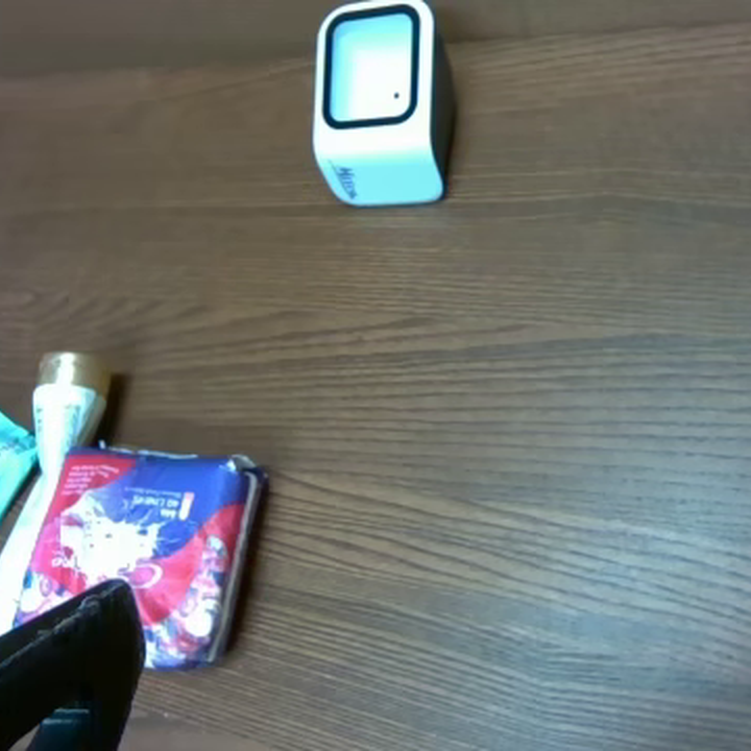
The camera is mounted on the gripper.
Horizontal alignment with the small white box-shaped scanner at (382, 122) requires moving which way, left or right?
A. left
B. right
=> A.
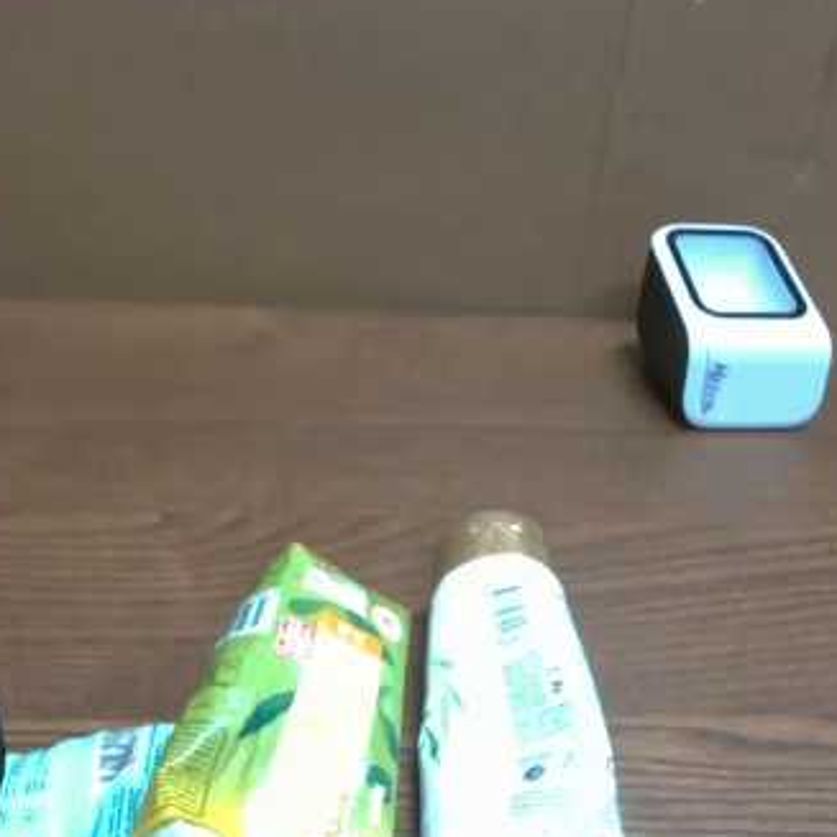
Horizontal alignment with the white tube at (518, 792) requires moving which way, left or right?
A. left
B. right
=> B.
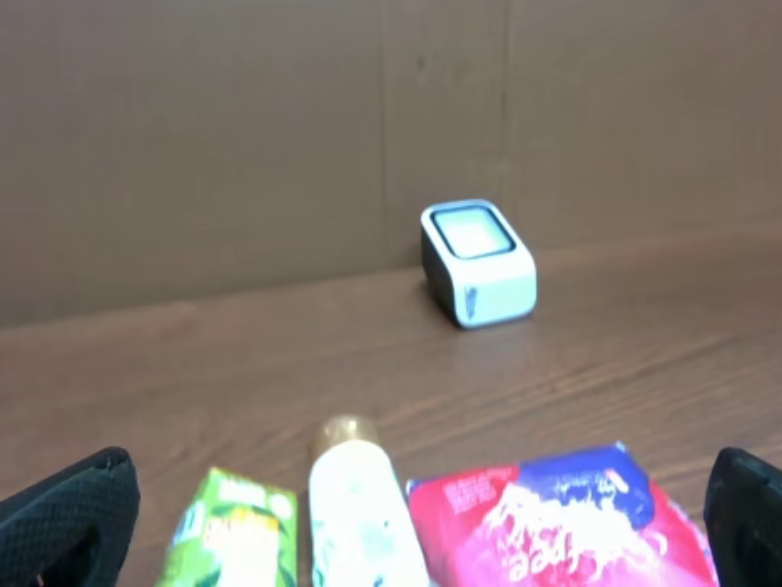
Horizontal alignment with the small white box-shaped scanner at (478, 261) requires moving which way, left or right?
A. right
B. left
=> A.
